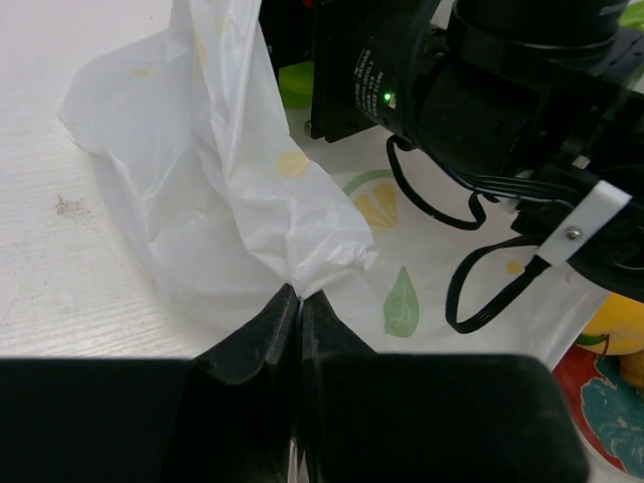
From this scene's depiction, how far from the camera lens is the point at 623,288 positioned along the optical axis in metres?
0.142

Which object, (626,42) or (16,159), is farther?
(16,159)

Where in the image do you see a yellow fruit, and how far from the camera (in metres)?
(620, 324), 0.282 metres

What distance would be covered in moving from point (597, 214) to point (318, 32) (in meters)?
0.143

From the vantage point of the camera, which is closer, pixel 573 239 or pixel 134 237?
pixel 573 239

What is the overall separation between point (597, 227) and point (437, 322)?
17.6cm

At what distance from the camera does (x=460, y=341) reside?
0.974 ft

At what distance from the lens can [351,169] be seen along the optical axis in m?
0.322

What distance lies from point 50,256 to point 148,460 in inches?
9.78

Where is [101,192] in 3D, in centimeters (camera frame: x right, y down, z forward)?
(-14.1, -3.6, 25.3)

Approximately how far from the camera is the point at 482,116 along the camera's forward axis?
16.3cm

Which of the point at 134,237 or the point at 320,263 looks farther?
the point at 134,237

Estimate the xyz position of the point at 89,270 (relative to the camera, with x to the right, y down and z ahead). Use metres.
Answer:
(-0.139, 0.014, 0.237)

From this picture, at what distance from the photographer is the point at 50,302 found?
0.735 feet

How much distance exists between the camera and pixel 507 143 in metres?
0.158

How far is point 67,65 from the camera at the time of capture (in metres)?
0.274

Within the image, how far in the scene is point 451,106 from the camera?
170mm

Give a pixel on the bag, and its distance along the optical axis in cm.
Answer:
(302,264), 12.9 cm

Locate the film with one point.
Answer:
(299,294)
